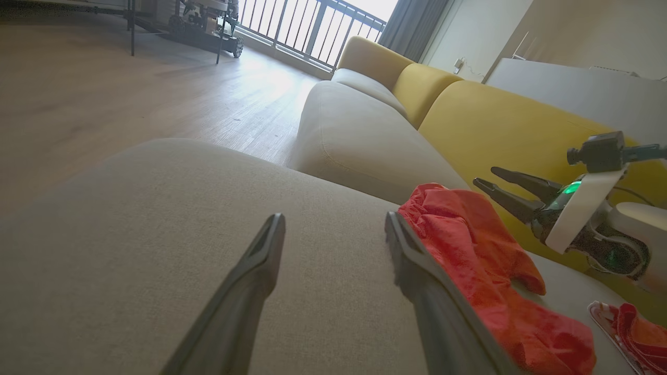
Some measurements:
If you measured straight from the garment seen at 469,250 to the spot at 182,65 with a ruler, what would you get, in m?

1.970 m or so.

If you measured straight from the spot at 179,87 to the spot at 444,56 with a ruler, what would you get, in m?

2.135 m or so.

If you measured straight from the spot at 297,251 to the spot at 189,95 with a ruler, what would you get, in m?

1.379 m or so.

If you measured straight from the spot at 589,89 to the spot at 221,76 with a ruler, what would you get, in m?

1.994 m or so.

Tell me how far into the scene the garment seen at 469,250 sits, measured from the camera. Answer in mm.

About 305 mm from the camera.

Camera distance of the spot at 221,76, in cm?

Depth: 177.9 cm.

